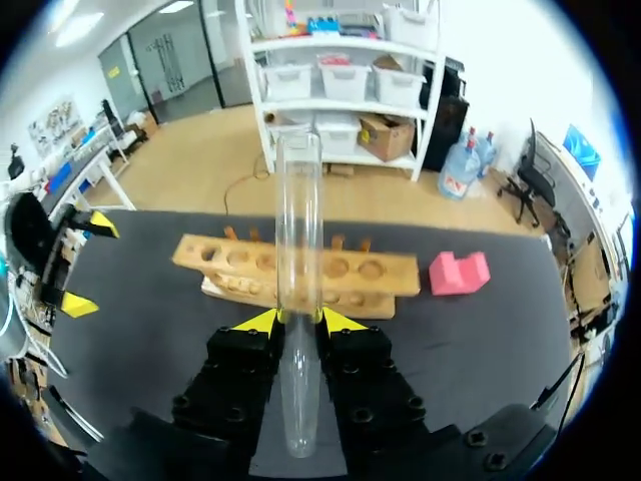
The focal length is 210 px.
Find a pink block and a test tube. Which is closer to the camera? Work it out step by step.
Pink block: at (464, 276), depth ≈ 22.4 cm
Test tube: at (298, 169), depth ≈ 9.9 cm
Compare the depths: 9.9 < 22.4
Answer: test tube
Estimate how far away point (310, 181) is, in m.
0.099
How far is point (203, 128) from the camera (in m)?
2.413
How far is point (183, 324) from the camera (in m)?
0.229
